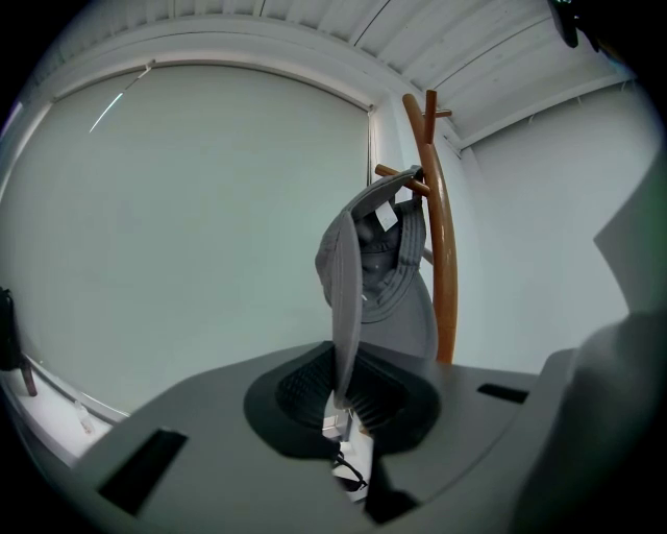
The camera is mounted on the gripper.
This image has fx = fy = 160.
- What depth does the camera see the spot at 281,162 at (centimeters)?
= 58.4
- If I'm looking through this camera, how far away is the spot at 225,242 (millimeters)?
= 474
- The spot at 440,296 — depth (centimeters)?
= 17.0
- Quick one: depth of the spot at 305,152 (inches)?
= 25.2
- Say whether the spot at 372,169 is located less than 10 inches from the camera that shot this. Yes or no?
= no
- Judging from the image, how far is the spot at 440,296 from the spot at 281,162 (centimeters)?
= 73.0
